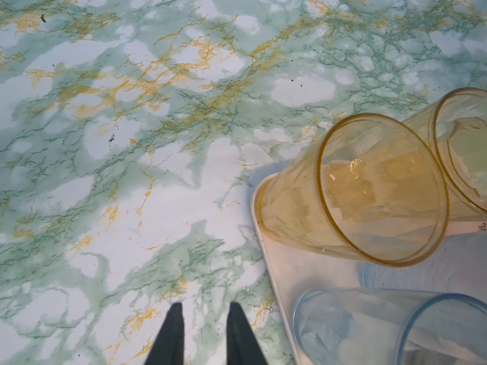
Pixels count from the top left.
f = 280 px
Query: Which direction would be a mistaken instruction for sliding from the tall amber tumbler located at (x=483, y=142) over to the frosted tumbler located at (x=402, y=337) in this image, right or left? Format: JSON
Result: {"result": "right"}
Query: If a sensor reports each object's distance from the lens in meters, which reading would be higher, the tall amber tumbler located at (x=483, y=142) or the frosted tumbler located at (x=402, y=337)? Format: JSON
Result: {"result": "the tall amber tumbler"}
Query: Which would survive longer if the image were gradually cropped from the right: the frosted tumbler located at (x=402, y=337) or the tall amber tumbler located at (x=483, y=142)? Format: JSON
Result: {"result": "the frosted tumbler"}
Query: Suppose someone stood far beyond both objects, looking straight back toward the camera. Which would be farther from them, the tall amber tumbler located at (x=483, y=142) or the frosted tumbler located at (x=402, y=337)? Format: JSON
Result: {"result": "the frosted tumbler"}
